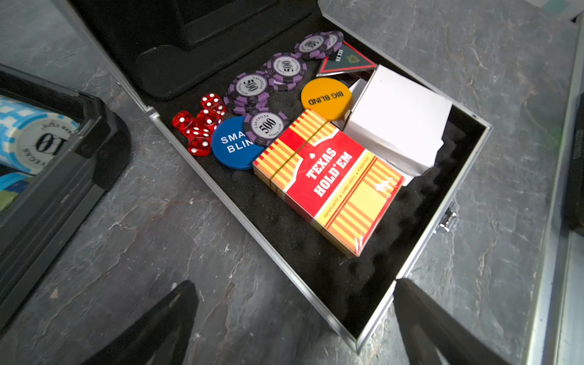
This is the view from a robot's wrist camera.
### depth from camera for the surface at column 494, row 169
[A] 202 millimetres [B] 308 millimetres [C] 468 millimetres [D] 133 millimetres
A

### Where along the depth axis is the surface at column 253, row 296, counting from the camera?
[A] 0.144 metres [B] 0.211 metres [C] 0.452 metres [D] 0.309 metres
A

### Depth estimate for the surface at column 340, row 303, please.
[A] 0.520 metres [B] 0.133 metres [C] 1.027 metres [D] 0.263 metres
B

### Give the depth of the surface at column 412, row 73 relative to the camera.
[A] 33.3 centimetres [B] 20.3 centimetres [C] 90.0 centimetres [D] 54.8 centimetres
B

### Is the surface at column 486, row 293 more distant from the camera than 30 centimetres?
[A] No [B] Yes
A

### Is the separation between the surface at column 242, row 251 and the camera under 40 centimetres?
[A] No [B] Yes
B

